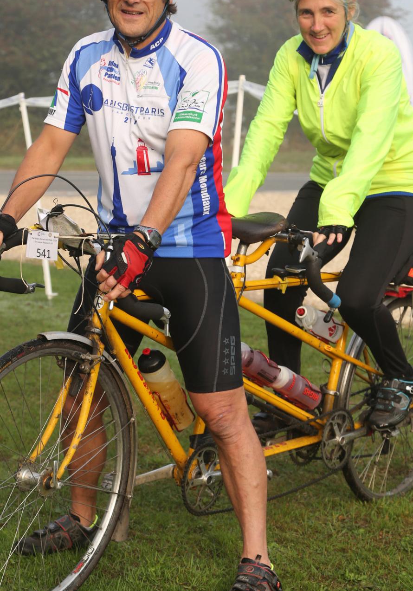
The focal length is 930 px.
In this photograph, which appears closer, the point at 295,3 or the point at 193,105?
the point at 193,105

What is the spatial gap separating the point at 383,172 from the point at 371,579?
176 cm

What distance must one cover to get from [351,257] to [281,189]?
19738 millimetres

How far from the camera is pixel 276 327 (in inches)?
170

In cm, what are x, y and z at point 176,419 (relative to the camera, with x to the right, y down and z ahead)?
(-12, 49, 367)

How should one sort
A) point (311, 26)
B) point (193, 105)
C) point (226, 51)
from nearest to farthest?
point (193, 105), point (311, 26), point (226, 51)

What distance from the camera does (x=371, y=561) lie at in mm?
3756

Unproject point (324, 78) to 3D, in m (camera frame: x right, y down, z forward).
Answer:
(0.52, -0.95, 4.07)

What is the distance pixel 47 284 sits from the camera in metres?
9.13

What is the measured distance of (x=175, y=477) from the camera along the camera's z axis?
11.9 ft

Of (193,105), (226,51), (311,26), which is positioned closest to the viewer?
(193,105)

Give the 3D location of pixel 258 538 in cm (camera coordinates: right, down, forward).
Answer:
(19, 90, 348)

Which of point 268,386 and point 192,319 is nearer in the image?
point 192,319

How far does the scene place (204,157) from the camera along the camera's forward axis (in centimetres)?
326

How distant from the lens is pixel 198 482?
3.60 m

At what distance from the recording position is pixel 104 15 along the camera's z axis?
3911 cm

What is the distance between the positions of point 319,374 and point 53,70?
31.7 metres

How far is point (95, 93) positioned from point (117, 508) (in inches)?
61.0

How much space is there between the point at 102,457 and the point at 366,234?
154cm

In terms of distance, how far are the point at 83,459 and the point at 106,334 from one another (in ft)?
1.65

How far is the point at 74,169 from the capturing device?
93.5ft

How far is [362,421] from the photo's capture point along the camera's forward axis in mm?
4366
